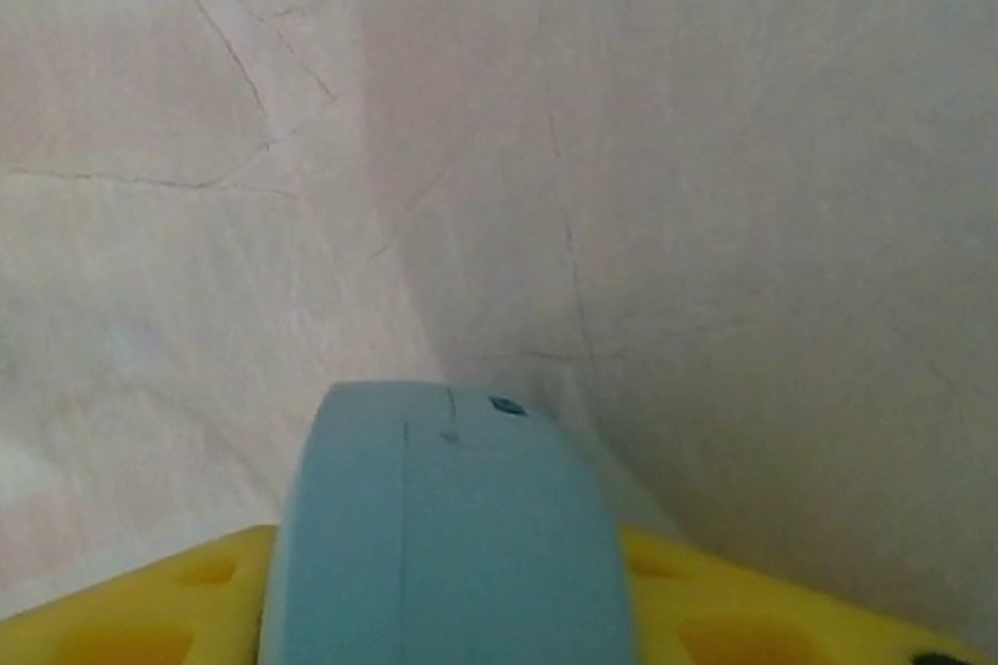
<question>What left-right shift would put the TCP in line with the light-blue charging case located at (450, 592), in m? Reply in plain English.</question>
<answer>My estimate is 0.001m right.</answer>
